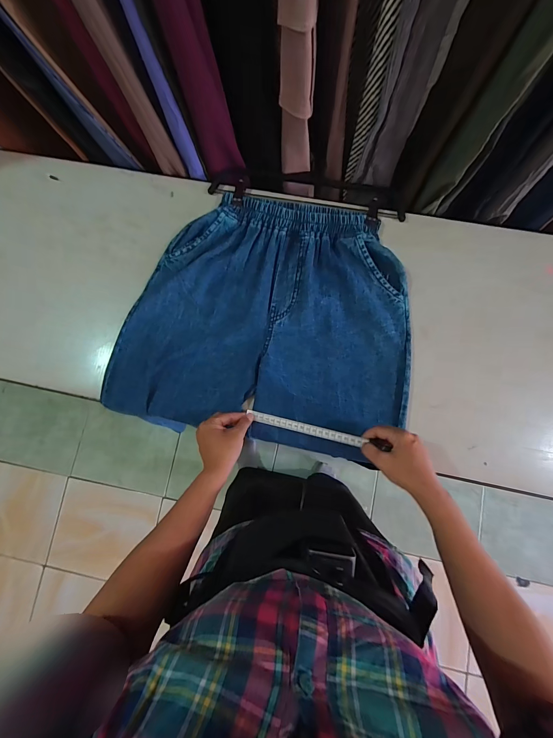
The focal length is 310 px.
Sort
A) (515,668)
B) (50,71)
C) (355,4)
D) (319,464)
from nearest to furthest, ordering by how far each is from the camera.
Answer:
(515,668)
(355,4)
(50,71)
(319,464)

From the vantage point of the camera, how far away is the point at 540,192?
47.1cm

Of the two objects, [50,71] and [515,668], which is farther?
[50,71]

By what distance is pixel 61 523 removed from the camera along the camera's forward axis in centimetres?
118.1

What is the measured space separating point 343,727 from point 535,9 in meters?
0.608

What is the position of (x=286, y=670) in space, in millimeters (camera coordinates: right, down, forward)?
(7, 204, 206)

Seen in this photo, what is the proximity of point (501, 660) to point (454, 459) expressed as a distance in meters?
0.239

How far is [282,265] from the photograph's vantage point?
1.783 feet

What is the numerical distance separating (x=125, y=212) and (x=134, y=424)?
32.92 inches

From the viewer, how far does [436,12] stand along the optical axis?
0.312 meters

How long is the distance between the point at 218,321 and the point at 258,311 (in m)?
0.073

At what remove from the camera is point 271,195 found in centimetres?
60.8

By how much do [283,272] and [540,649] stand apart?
552 millimetres

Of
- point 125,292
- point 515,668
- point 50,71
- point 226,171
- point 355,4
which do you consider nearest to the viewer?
point 515,668

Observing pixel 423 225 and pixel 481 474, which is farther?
pixel 423 225

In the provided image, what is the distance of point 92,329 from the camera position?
2.059ft

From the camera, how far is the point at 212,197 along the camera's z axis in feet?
1.904

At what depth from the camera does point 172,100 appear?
451mm

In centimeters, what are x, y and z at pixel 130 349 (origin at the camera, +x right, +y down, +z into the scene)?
(-25.6, -3.5, 53.6)

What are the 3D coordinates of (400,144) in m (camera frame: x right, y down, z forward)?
(0.191, -0.344, 0.468)

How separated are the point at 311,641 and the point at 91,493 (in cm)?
133.0

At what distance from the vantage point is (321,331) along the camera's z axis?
1.740 ft

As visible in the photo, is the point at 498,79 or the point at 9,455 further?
the point at 9,455
